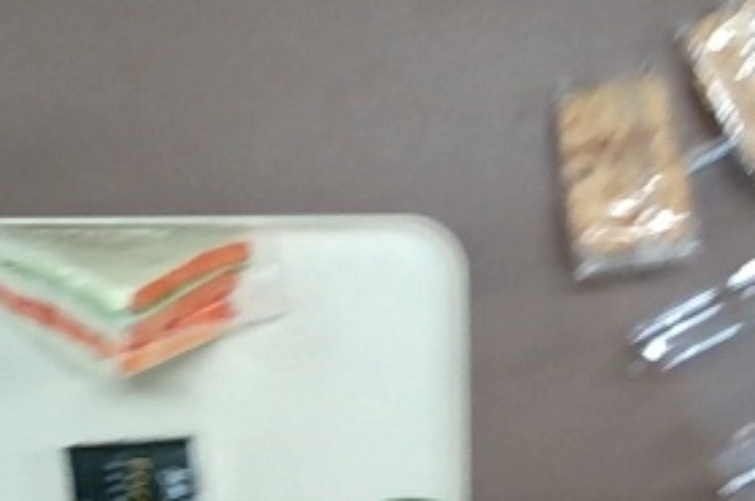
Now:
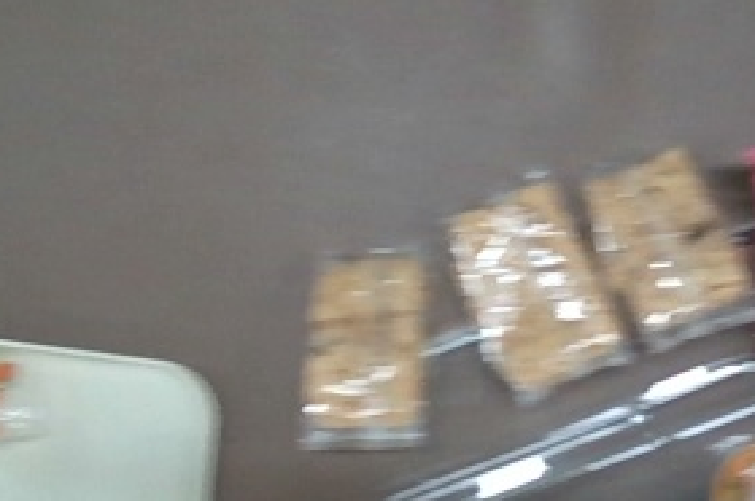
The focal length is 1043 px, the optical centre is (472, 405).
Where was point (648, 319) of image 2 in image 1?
out of view
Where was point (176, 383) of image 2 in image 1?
[420, 241]
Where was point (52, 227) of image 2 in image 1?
[275, 96]
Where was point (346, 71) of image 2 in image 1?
out of view
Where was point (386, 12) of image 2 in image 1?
out of view
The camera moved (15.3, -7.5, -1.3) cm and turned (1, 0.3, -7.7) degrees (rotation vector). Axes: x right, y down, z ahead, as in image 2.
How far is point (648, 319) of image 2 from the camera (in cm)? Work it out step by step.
Match in image 1: out of view, so can't triangulate
Depth ≈ 55.3 cm
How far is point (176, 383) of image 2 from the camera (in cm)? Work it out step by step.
Match in image 1: (420, 241)
Lens distortion: small
With the camera's turn undone = (420, 241) rotated by (-1, -0.3, 7.7) degrees = (436, 254)
Parallax in x = 436 − 176 = 260 px
Pixels from centre = 436 − 472 = -36 px
Depth = (focal length × move right − pixels from centre × move ahead) ÷ parallax = (1043 × 15.3 − (-36) × (-1.3)) ÷ 260 = (15957.9 − 46.8) ÷ 260 = 15911.1 ÷ 260 = 61.2 cm
